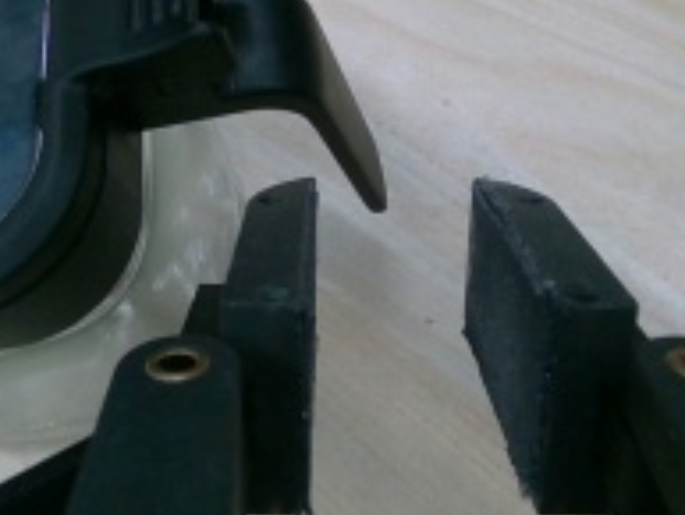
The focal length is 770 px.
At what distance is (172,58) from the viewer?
93mm

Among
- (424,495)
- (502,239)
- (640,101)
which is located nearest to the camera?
(502,239)

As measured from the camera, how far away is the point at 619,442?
0.076 meters

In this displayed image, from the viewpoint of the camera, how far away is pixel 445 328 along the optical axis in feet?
0.535

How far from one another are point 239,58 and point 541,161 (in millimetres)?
92

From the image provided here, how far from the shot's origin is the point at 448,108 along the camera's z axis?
0.180m

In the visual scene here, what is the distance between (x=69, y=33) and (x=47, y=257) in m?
0.028

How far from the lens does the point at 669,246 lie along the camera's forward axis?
0.536 ft

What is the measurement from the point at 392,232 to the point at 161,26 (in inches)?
3.51

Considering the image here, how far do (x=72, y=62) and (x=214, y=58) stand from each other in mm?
17

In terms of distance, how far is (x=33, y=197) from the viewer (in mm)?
86

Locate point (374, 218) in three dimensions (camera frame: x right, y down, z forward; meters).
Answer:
(0.007, -0.009, 0.173)

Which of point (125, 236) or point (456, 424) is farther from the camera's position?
point (456, 424)

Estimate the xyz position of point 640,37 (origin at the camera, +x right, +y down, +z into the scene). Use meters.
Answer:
(0.071, -0.052, 0.181)

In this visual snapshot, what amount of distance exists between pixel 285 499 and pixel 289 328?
1.7 cm

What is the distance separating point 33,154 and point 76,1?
21 mm

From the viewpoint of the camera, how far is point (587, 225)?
0.548 ft

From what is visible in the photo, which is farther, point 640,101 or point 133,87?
point 640,101

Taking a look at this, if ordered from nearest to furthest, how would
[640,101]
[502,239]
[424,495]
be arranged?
1. [502,239]
2. [424,495]
3. [640,101]

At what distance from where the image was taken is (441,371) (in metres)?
0.160

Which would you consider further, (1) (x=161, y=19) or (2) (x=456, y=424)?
(2) (x=456, y=424)

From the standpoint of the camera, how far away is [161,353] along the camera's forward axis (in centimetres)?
7.3

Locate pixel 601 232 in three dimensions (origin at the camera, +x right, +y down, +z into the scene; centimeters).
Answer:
(5.5, -0.6, 16.6)
